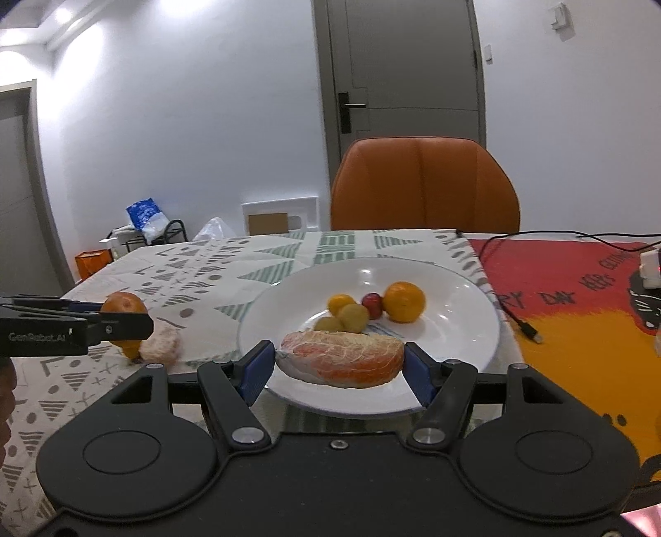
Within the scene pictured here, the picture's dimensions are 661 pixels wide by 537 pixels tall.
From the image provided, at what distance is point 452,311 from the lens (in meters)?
0.258

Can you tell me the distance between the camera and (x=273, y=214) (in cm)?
171.3

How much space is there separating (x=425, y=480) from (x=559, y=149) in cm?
113.8

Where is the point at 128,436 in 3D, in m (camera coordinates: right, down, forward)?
(-0.044, 0.034, 0.047)

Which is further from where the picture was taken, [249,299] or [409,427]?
[249,299]

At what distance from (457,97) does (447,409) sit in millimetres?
1731

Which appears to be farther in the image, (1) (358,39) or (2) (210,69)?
(2) (210,69)

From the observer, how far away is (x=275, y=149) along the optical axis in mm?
1603

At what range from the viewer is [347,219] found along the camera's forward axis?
26.82 inches

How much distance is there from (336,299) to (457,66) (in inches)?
64.47

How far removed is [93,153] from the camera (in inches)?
64.81

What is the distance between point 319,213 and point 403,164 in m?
1.045

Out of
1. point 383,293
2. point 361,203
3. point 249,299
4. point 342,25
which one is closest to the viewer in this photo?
point 383,293

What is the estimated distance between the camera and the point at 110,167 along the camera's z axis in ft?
5.562

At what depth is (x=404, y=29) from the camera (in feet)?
4.055

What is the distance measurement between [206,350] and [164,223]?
1834 mm

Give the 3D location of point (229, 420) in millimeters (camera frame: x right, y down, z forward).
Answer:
(-25, 33, 60)

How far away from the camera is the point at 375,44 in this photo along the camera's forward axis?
1295 millimetres

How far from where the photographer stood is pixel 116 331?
149 millimetres

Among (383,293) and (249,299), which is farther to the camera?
(249,299)

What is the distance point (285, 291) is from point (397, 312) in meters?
0.107

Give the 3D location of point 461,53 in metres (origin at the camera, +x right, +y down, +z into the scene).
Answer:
(0.655, -1.174, 1.255)

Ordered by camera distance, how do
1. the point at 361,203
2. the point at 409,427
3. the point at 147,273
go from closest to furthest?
the point at 409,427 < the point at 147,273 < the point at 361,203
